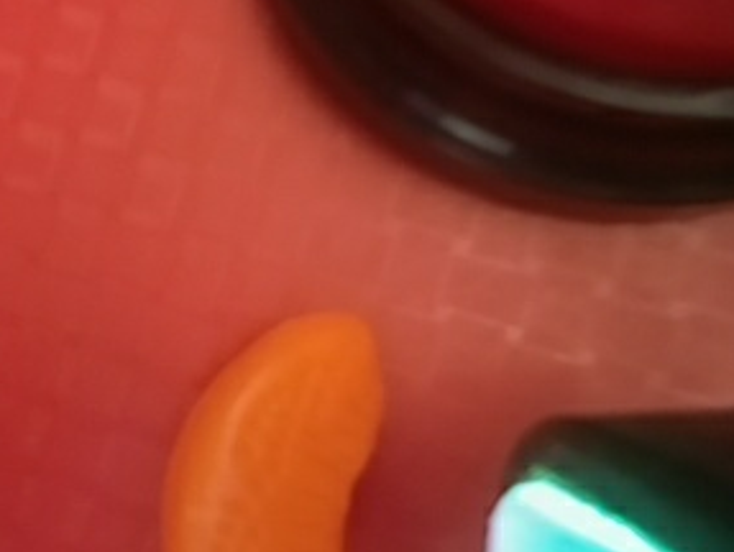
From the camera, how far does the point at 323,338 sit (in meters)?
0.095

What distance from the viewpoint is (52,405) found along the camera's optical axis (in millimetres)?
99

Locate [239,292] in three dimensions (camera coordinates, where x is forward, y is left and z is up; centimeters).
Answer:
(10.2, 1.5, -0.2)

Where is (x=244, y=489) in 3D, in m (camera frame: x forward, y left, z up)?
(0.088, 0.012, -0.022)

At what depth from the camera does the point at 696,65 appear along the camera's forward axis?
0.080 metres

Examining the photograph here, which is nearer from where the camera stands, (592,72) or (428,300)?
(592,72)

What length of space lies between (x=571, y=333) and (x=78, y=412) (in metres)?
0.059

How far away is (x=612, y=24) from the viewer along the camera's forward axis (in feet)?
0.255

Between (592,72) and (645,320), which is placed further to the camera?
(645,320)

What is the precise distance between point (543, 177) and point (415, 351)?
25 mm

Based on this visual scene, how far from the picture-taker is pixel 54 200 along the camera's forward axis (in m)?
0.101

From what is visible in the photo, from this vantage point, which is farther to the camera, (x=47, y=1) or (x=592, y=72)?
(x=47, y=1)

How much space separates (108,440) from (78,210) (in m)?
0.029

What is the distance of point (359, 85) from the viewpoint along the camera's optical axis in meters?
0.097

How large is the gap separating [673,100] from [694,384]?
37 mm

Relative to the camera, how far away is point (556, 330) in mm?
105

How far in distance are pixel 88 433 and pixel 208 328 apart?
2.0 cm

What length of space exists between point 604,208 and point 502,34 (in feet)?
0.099

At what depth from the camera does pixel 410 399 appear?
10.3 cm

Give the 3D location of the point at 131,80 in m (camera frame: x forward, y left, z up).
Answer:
(0.103, 0.029, 0.025)

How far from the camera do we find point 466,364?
0.103 meters
